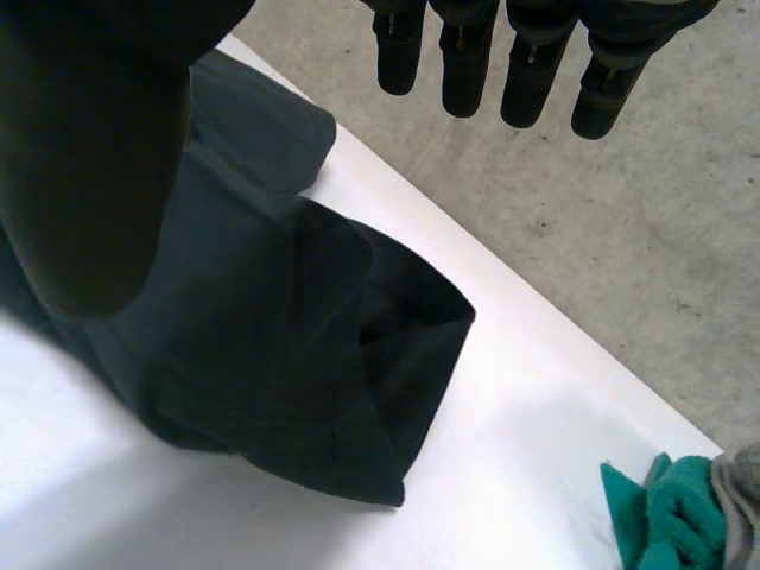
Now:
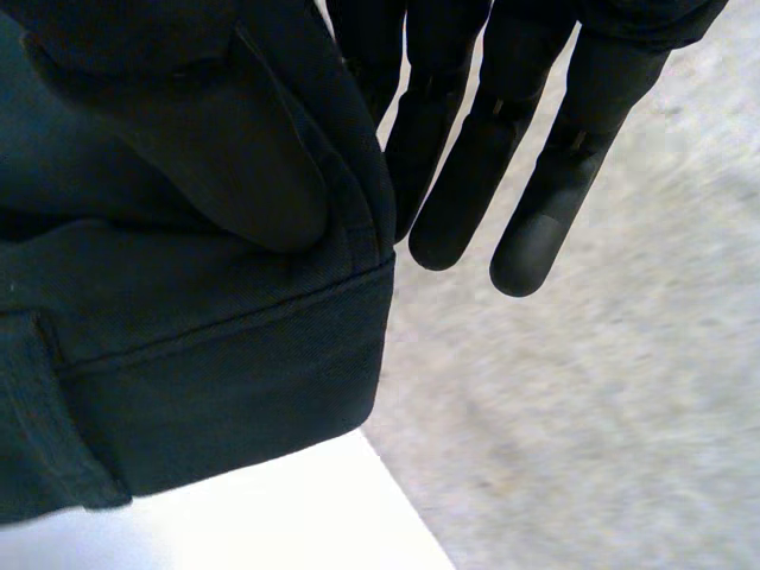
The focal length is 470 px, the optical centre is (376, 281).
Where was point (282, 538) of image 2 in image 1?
[518, 357]
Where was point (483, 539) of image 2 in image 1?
[692, 362]
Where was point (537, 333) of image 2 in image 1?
[721, 130]
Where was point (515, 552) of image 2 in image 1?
[733, 367]
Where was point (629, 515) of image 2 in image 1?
out of view
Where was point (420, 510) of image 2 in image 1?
[614, 349]
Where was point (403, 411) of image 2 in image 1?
[576, 255]
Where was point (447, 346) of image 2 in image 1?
[614, 174]
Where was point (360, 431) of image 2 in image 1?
[533, 287]
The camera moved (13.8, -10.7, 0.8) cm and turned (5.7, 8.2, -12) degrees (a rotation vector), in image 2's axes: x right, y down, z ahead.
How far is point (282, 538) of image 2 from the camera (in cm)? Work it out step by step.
Match in image 1: (518, 357)
Lens distortion: small
Without the rotation = (518, 357) rotated by (-5.7, -8.2, 12) degrees = (427, 424)
Disparity in x = 427 - 282 = 145 px
Pixels from centre = 427 - 376 = 51 px
Depth = (focal length · move right - pixels from centre · move ahead) / disparity = (470 · 13.8 - 51 · 0.8) / 145 = (6486 - 40.8) / 145 = 6445.2 / 145 = 44.4 cm
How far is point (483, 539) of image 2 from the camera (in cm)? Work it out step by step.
Match in image 1: (692, 362)
Lens distortion: small
Without the rotation = (692, 362) rotated by (-5.7, -8.2, 12) degrees = (583, 457)
Disparity in x = 583 - 483 = 100 px
Pixels from centre = 583 - 376 = 207 px
Depth = (focal length · move right - pixels from centre · move ahead) / disparity = (470 · 13.8 - 207 · 0.8) / 100 = (6486 - 165.6) / 100 = 6320.4 / 100 = 63.2 cm
